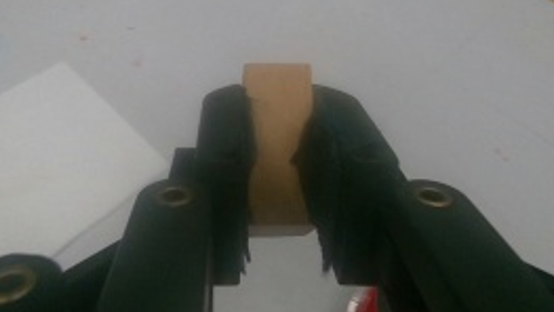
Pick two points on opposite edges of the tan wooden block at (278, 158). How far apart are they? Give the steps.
Real size ≈ 3.8 cm
Opposite edges: (278, 64), (278, 235)
Size in pixels = 235 - 64 = 171 px
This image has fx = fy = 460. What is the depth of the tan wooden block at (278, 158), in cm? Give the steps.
Distance from the camera = focal length × real size / size in pixels = 460 × 3.8 / 171 = 10.2 cm
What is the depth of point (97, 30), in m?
0.31
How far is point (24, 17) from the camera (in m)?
0.31
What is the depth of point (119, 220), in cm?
22.7
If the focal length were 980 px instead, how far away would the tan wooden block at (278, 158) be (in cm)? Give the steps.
Distance from the camera = focal length × real size / size in pixels = 980 × 3.8 / 171 = 21.8 cm
